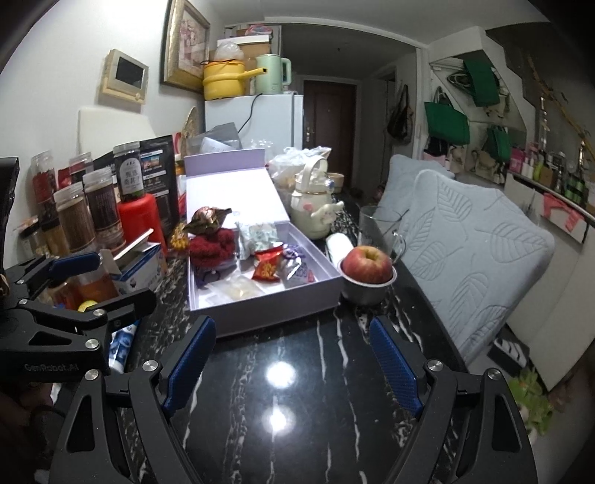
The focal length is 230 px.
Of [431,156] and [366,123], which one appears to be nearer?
[431,156]

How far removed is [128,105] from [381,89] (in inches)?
129.24

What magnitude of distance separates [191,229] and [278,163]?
0.313m

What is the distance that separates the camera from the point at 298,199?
19.85 inches

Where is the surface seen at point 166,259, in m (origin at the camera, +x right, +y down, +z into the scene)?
(-0.287, 0.011, 0.468)

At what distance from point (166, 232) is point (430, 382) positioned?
581 mm

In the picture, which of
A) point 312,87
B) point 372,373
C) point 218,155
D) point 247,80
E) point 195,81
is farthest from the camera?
point 312,87

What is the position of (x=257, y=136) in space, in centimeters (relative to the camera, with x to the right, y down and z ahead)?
(-17.8, -59.5, 104.1)

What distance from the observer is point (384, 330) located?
10.6cm

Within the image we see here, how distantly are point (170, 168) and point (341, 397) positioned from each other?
568mm

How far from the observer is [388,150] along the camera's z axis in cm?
268.1

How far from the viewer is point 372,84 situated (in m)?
2.649

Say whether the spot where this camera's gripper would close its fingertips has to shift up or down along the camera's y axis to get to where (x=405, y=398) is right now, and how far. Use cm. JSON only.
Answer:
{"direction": "down", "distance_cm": 2.2}

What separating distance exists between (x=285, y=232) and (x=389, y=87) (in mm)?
3125

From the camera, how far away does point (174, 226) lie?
1.716ft

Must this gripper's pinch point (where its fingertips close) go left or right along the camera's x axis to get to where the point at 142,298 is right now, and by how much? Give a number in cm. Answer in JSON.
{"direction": "left", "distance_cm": 9.5}

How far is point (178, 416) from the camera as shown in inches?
7.26

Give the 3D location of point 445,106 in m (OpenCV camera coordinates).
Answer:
(1.260, -1.218, 1.282)

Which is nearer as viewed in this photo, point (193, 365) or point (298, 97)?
point (193, 365)

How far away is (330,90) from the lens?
309.5cm

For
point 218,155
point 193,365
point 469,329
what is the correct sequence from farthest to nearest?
point 218,155 > point 469,329 > point 193,365

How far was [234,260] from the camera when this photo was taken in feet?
1.405

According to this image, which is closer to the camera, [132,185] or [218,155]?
[132,185]

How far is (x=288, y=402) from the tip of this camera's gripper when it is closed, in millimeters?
154

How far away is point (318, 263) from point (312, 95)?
385.1cm

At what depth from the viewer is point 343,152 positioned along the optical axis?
3643 mm

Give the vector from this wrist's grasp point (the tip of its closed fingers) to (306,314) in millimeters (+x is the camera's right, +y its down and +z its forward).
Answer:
(20, 55, 208)
